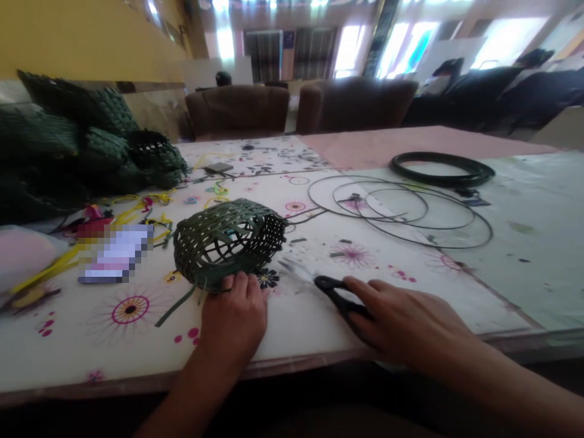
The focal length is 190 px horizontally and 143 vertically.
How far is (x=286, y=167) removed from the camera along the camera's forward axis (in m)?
0.723

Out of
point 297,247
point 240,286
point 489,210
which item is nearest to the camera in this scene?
point 240,286

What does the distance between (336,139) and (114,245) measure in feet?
3.640

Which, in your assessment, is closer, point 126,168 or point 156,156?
point 126,168

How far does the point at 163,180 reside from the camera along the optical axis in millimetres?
520

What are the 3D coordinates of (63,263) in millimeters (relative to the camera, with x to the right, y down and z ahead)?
(-433, 113, 283)

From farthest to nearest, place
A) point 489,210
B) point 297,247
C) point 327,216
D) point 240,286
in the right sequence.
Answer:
point 489,210 > point 327,216 > point 297,247 > point 240,286

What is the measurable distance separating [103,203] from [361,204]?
0.727 meters

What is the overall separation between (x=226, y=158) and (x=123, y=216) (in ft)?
1.709

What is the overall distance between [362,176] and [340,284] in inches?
20.61

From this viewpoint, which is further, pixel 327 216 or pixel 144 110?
pixel 144 110

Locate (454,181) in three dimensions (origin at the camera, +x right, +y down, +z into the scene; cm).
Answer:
(48.2, -15.0, 67.8)

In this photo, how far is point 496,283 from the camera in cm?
35.9

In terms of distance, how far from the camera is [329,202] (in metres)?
0.525

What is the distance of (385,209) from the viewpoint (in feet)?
1.666

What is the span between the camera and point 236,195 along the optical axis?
1.754ft

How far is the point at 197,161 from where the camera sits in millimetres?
738

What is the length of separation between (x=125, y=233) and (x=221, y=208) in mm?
269

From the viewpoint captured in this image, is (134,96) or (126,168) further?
(134,96)

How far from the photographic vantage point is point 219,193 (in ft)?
1.767

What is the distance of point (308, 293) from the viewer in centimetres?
30.0

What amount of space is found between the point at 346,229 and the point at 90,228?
564 millimetres

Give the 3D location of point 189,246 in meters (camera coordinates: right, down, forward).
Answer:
(-0.114, 0.041, 0.192)
